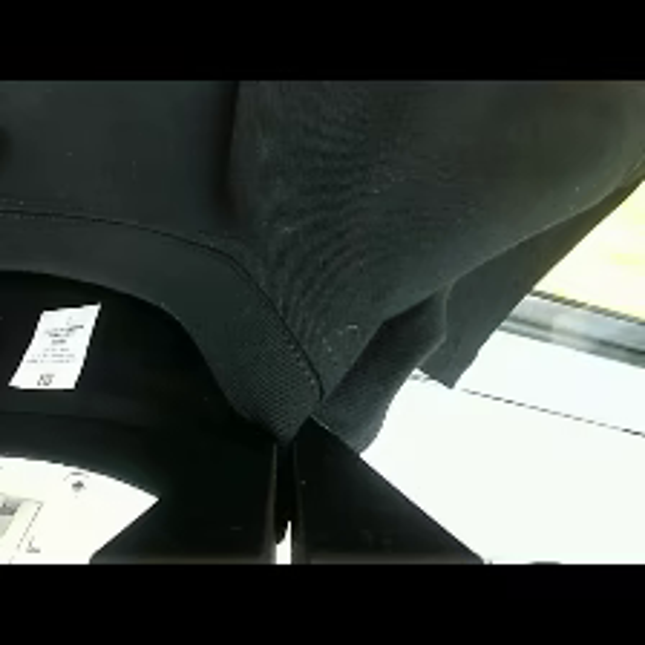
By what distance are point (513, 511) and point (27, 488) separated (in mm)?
296

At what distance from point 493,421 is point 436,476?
0.050m

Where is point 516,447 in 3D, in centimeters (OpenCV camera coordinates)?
(14.6, 5.6, 40.5)

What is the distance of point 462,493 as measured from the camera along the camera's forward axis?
0.417m

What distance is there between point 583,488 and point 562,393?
68 millimetres

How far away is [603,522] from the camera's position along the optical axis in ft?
1.381

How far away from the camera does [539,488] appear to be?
1.361 feet

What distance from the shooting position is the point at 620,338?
391mm

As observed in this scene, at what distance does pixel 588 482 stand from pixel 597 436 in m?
0.032

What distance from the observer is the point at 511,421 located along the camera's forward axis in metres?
0.399

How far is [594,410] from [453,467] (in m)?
0.089

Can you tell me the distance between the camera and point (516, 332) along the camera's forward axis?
0.390 meters

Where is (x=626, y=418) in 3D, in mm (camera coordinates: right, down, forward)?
(207, 37, 396)

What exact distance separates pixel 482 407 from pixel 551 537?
0.105 meters

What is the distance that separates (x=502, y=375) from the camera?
0.391 m

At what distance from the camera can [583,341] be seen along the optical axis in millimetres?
390

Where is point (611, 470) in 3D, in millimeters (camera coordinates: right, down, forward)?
(205, 70, 408)

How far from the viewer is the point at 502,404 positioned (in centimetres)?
39.6
